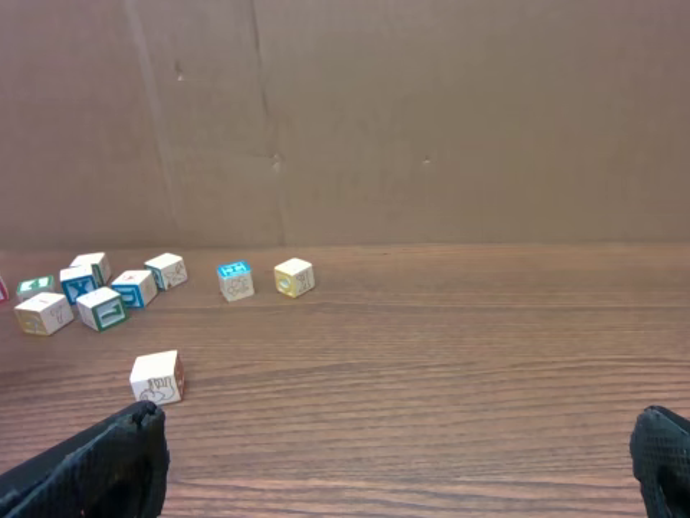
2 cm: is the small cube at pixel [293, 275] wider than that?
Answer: yes
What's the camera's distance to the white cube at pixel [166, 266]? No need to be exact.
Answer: 52 cm
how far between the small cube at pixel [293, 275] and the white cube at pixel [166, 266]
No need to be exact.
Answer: 15 cm
